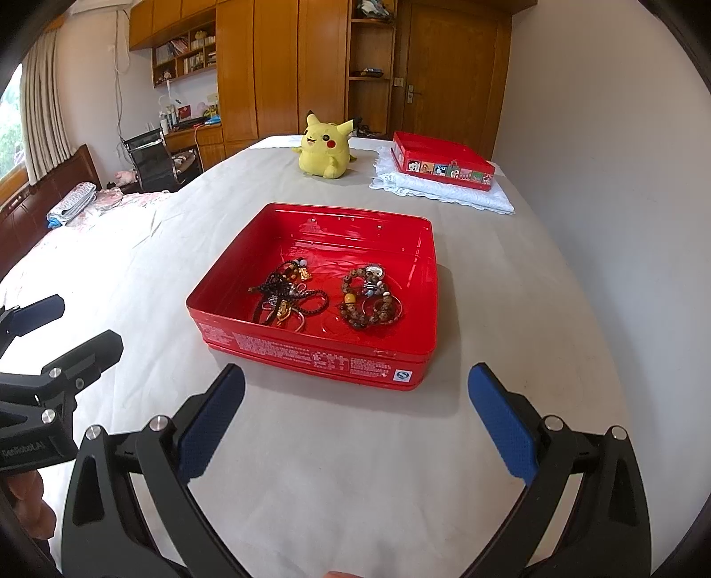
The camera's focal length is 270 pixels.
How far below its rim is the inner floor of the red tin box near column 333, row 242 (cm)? around 6.3 cm
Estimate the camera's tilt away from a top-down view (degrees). around 46 degrees
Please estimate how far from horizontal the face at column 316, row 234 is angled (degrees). around 80 degrees
